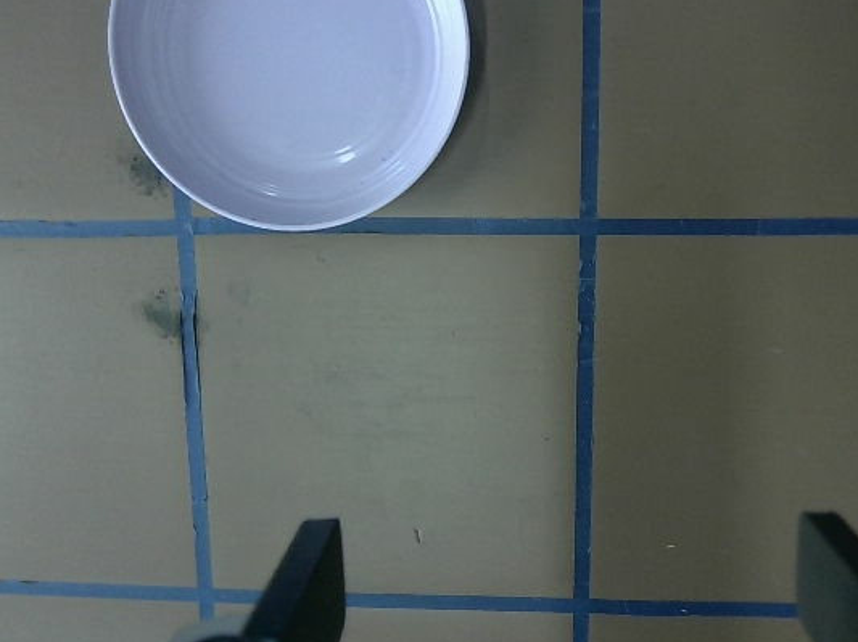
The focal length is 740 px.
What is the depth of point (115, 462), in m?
0.468
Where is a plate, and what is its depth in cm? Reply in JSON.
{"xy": [288, 39], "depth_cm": 42.4}
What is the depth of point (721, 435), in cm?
44.5
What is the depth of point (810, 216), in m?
0.425
